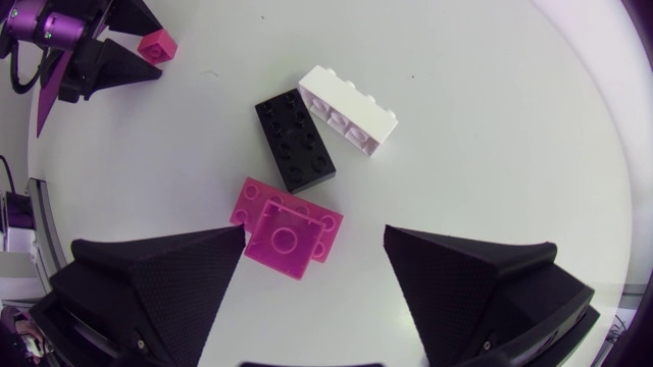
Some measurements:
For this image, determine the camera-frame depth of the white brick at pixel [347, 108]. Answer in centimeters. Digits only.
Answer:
13.3
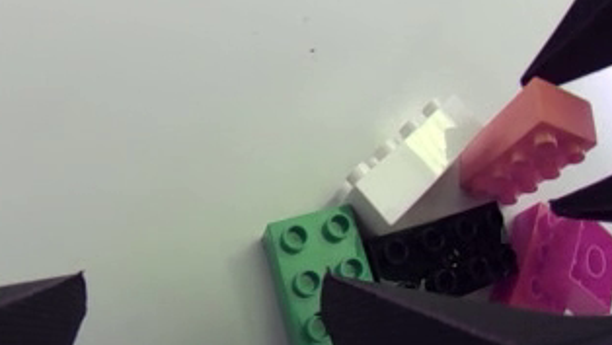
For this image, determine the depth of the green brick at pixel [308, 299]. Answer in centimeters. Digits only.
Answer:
14.6
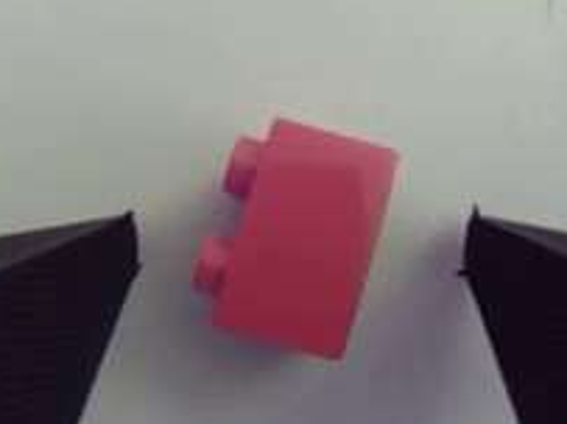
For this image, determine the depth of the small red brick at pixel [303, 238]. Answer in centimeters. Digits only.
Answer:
9.0
